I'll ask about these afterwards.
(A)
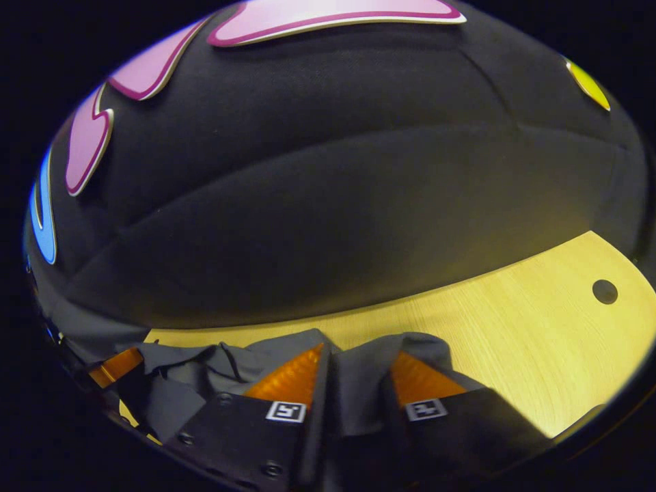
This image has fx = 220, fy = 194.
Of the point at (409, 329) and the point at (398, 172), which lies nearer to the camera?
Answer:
the point at (398, 172)
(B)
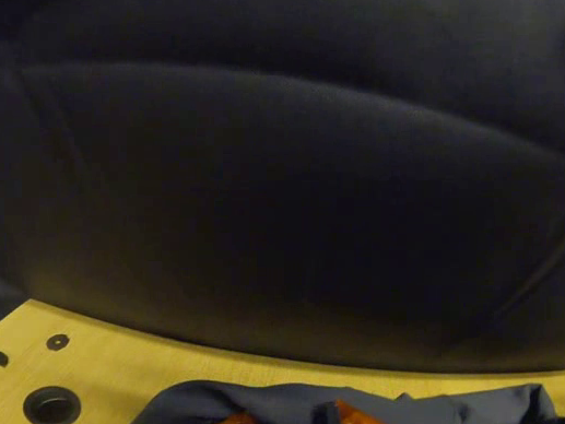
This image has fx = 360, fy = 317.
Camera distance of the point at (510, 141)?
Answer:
130 mm
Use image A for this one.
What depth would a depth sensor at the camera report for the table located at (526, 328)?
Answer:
157 mm
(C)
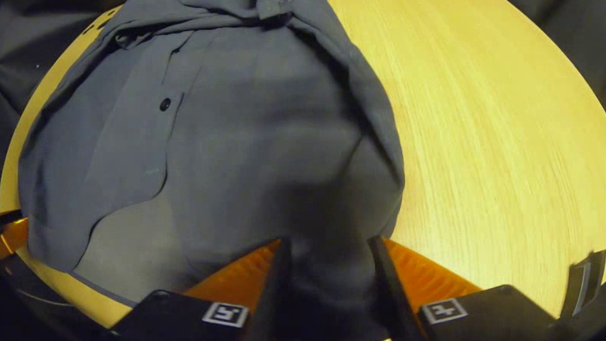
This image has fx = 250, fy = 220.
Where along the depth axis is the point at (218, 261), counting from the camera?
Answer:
148 mm
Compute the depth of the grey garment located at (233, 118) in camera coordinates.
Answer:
195 mm
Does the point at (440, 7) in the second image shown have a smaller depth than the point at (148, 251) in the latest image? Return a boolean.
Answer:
true
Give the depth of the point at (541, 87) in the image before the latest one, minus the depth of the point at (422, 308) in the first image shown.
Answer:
-146 mm
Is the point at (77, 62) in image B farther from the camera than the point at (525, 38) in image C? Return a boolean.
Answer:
false
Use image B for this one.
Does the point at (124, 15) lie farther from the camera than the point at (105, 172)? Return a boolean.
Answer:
false
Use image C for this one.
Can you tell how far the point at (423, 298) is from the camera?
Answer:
79 mm
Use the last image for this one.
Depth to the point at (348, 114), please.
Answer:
183 mm
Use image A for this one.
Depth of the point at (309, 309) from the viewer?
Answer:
259 mm
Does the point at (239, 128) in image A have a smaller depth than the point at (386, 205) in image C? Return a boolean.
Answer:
true
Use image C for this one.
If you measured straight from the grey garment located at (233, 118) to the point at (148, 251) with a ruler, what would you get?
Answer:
141 mm
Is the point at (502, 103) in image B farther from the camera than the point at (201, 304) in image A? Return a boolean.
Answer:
false
